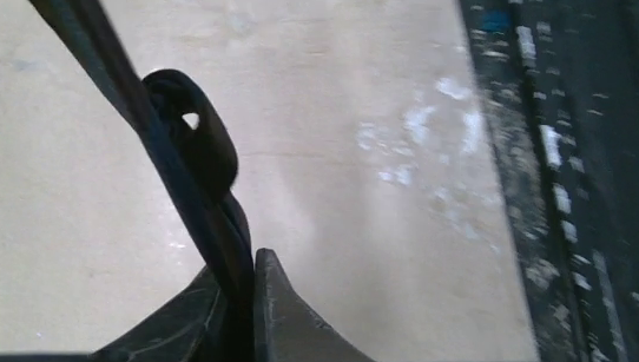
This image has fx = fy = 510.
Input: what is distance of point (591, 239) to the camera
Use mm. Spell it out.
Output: Two hundred twenty-one millimetres.
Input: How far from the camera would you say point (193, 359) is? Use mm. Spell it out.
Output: Seventy-two millimetres.
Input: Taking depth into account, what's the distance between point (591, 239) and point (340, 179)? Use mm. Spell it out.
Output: One hundred eight millimetres.
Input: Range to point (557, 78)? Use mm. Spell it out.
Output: Two hundred twenty-nine millimetres.
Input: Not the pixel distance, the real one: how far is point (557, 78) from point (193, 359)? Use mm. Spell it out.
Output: Two hundred ten millimetres.
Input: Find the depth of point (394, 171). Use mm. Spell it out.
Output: Two hundred thirty-nine millimetres.
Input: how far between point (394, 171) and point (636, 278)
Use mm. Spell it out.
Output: One hundred five millimetres.
